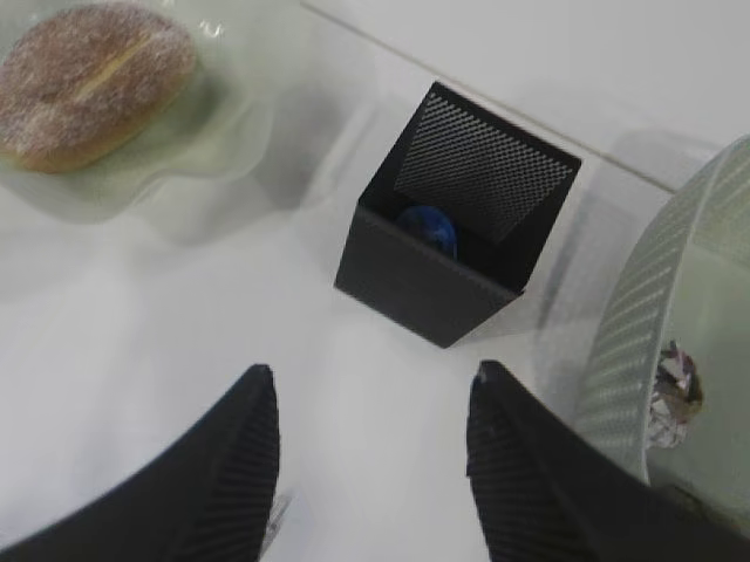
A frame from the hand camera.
Should the end effector go left or right so it's aligned with the crumpled paper seen at (675, 393)?
A) right
B) left
Answer: A) right
From the fingertips, how far forward (along the gripper axis) is the crumpled paper seen at (675, 393)?
A) 26 cm
B) 14 cm
C) 49 cm
D) 92 cm
Answer: B) 14 cm
